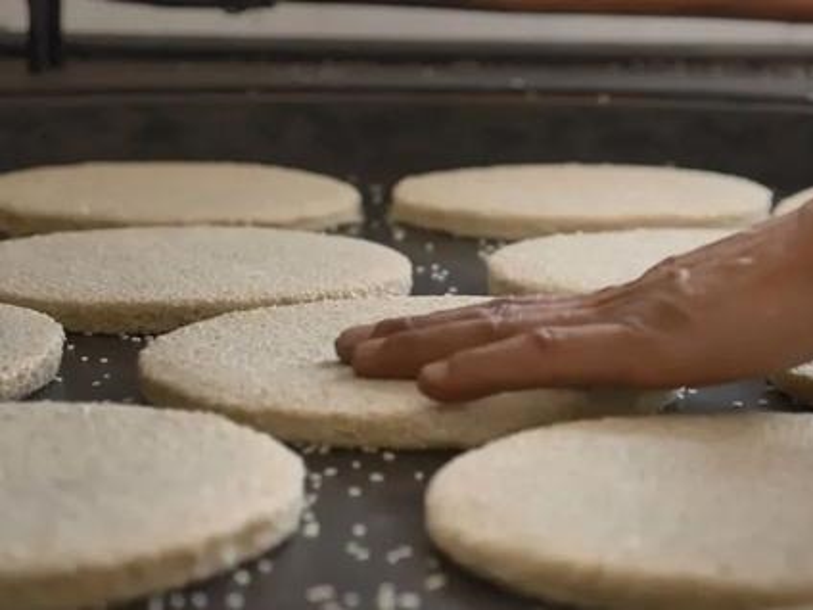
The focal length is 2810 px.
Longest visible extent of the sesame-coated dough round near x=328, y=394? Use centimetres.
Answer:
about 16.5 cm
If I'm looking through this camera, how far away is the sesame-coated dough round near x=328, y=394? Use centimetres.
Answer:
about 87.5 cm
